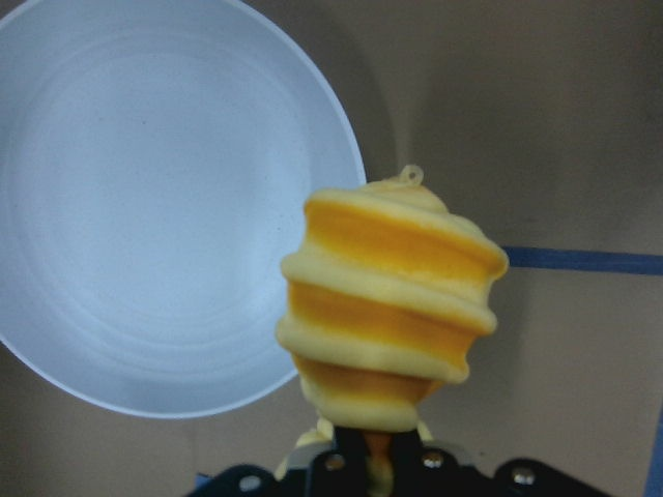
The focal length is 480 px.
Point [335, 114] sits 20.0cm from the camera.
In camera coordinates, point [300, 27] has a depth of 21.9cm.
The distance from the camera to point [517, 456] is 26.3cm.
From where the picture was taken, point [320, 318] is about 11.9cm away.
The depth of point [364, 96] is 22.4cm.
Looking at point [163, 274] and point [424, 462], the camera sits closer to point [424, 462].
